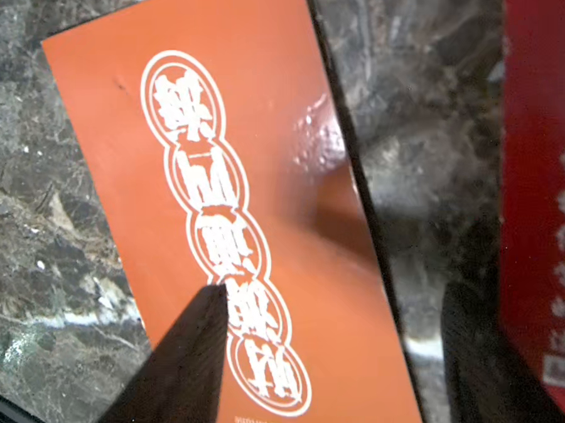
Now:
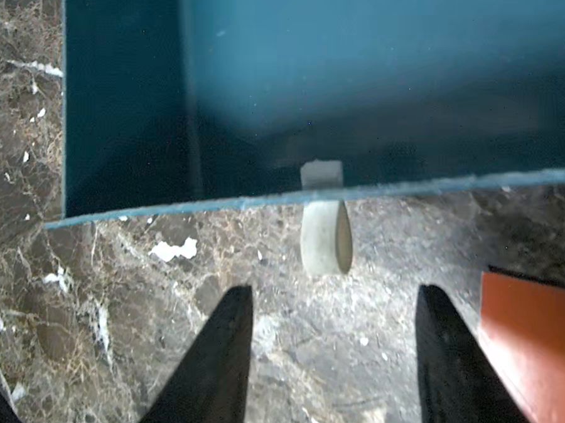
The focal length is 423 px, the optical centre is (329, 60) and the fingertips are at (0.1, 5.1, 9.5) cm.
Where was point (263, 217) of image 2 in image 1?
out of view
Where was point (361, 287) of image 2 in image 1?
[6, 107]
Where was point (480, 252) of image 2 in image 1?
[44, 27]
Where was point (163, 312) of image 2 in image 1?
out of view
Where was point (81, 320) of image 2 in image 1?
out of view
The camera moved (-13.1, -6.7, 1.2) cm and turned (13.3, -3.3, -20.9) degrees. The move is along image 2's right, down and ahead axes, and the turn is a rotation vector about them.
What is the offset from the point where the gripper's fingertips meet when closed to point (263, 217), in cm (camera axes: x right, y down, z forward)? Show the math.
Match in image 1: out of view, so can't triangulate
Estimated depth ≈ 17.8 cm
Right of the camera ≈ -2.8 cm
Down from the camera ≈ 6.2 cm
Offset = (right, down, depth) - fingertips = (-2.8, 6.2, 17.8) - (0.1, 5.1, 9.5) = (-2.9, 1.1, 8.3) cm
Would closing now pinch that exact spot? no
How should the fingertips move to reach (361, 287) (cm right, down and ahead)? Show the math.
Match in image 1: (6, 107)
Lens distortion: small
With the camera's turn undone = (6, 107) rotated by (-13.3, 3.3, 20.9) degrees = (24, 89)
Disparity in x = 24 - 361 = -337 px
Pixels from centre = 24 - 329 = -305 px
Depth = (focal length * move right - pixels from centre * move ahead) / disparity = (423 * (-13.1) - (-305) * 1.2) / (-337) = (-5541.3 - (-366)) / (-337) = -5175.3 / (-337) = 15.4 cm
Right of the camera ≈ 1.2 cm
Down from the camera ≈ 7.8 cm
Offset = (right, down, depth) - fingertips = (1.2, 7.8, 15.4) - (0.1, 5.1, 9.5) = (1.1, 2.7, 5.9) cm
Would closing now pinch that exact spot? no
